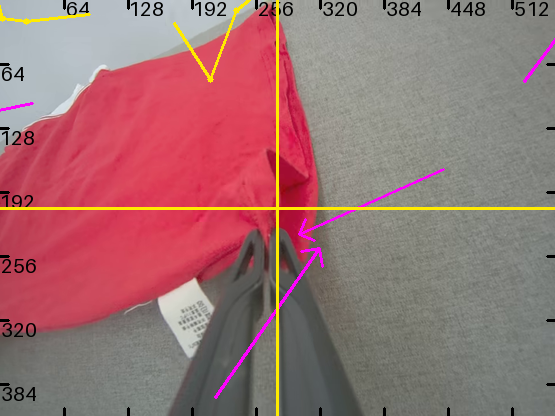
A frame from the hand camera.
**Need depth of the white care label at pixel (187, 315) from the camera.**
~4.9 inches.

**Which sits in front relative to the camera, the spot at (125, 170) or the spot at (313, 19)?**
The spot at (125, 170).

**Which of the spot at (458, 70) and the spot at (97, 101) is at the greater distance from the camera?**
The spot at (97, 101).

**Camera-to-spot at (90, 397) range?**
~6.9 inches.

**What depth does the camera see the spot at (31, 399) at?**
~7.4 inches.

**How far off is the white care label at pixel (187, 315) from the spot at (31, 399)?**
~7.1 inches.

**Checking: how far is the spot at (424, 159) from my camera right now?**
~6.6 inches.

